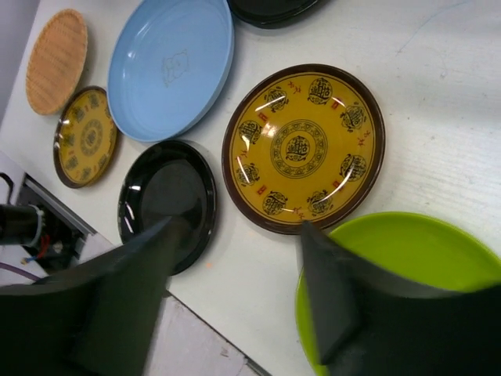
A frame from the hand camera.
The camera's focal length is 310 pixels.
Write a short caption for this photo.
Colorful plates beneath a gripper
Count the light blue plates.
One
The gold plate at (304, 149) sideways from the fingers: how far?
5 centimeters right.
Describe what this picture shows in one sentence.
Several round plates in blue, black, green and patterned yellow, along with a tan woven-looking one, lie on a pale surface, with the blurry dark fingers of a gripper at the bottom.
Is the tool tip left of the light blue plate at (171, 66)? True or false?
False.
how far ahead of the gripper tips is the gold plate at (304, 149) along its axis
12 centimeters.
